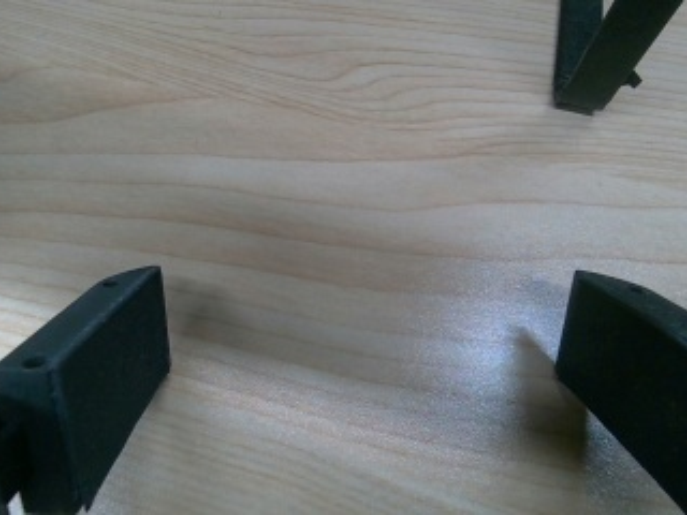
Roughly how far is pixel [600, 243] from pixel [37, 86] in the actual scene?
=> ~16.9 centimeters
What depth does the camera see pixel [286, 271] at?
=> ~11.4 centimeters
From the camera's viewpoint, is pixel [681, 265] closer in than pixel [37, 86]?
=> yes
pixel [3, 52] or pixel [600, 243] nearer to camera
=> pixel [600, 243]
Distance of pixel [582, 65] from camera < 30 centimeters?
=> yes
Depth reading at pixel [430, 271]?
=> ~11.5 centimeters
